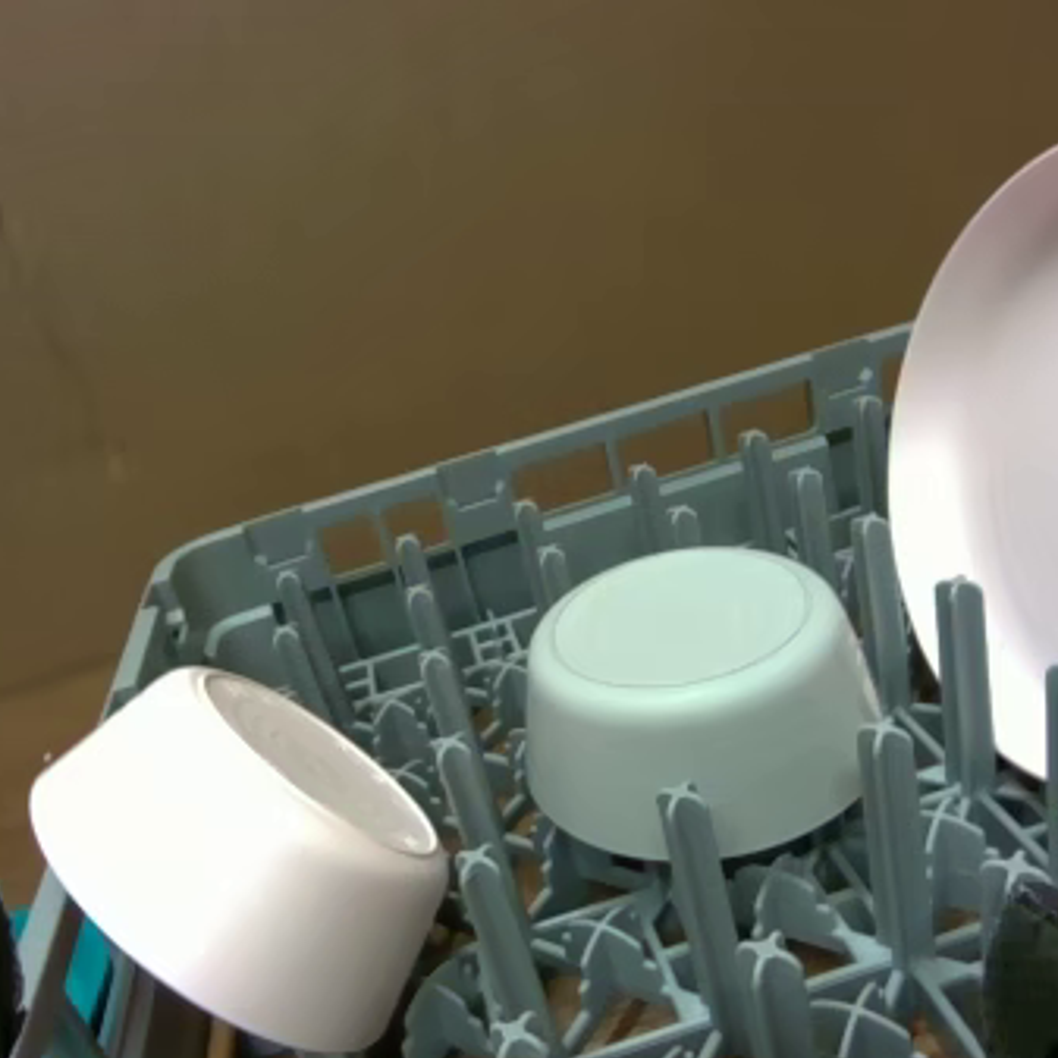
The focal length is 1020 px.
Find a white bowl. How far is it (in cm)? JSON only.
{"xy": [698, 670], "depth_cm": 28.5}
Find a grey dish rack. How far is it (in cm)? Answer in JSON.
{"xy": [789, 993], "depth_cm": 20.3}
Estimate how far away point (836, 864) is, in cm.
31.1
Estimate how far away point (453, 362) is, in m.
0.579
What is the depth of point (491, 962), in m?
0.255
